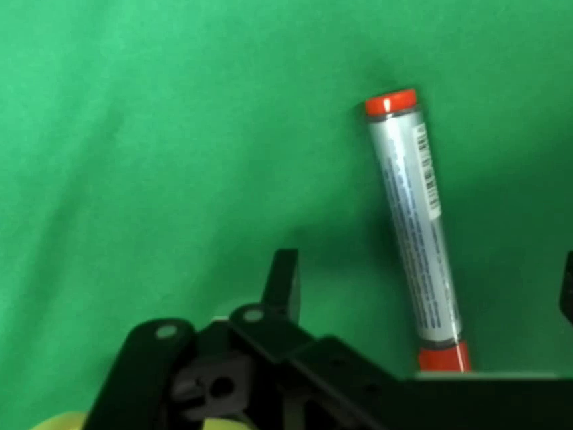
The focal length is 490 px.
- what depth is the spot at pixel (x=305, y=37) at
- about 16.1 cm
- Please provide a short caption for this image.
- Marker with red ends on green fabric
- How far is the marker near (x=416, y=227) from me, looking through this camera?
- about 16.1 cm
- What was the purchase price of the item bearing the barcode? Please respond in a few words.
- The photo cannot show this.
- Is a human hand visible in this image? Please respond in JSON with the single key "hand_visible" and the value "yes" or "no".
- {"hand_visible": "no"}
